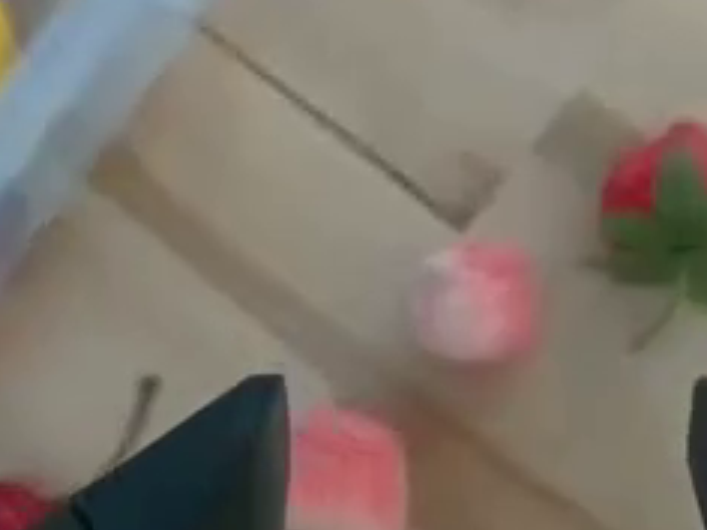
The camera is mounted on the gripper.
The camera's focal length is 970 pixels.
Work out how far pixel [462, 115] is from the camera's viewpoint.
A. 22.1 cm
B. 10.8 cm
A. 22.1 cm
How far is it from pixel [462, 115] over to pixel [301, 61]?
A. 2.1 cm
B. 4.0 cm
B. 4.0 cm
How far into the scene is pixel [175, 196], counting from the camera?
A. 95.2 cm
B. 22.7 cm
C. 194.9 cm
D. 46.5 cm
B. 22.7 cm
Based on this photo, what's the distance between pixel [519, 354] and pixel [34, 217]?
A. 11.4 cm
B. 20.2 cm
A. 11.4 cm
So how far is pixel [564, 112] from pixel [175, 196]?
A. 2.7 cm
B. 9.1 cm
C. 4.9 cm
B. 9.1 cm
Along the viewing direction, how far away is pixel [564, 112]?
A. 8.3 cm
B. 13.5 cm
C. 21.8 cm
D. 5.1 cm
C. 21.8 cm
